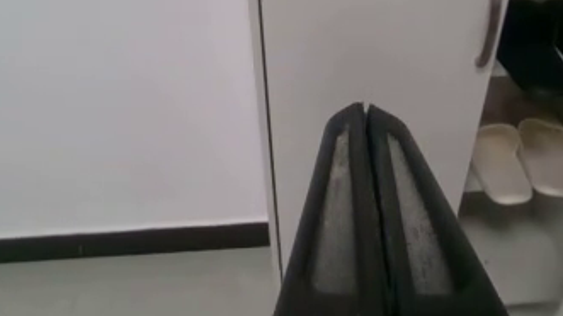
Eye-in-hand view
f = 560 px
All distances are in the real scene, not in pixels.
The point at column 80, row 221 lies at a distance from the point at column 541, row 235 of about 103.0 centimeters.
The point at column 434, row 9 lies at a distance from the point at column 58, row 170 of about 89.2 centimeters.
The point at column 225, row 101 lies at a distance from the point at column 186, row 12 of about 19.8 centimeters.
Along the camera's viewing axis, the point at column 225, row 101 is 110.5 centimeters out.
Checking the point at column 541, row 235 against the point at column 434, row 9, the farther from the camera turns out to be the point at column 541, row 235.
The distance between the camera and the point at column 186, row 12 comes out to 97.5 centimeters.
